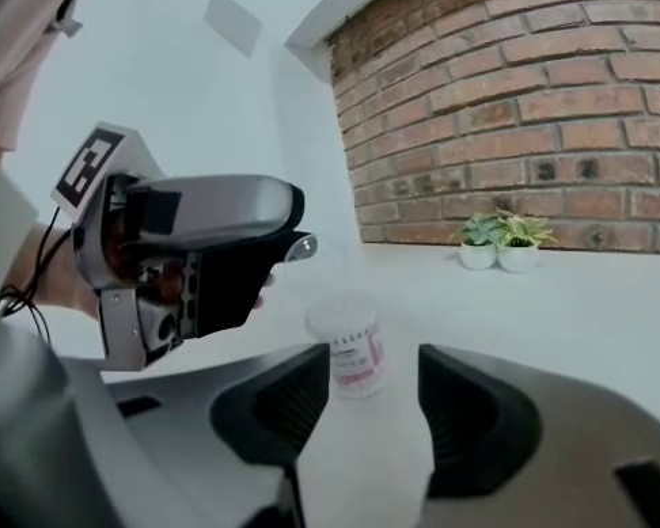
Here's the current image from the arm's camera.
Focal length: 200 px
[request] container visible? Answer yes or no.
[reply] Yes.
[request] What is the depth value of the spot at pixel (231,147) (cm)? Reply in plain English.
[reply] I'd estimate 47.4 centimeters.
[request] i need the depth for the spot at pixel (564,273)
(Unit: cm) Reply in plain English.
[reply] Its depth is about 17.8 centimeters.
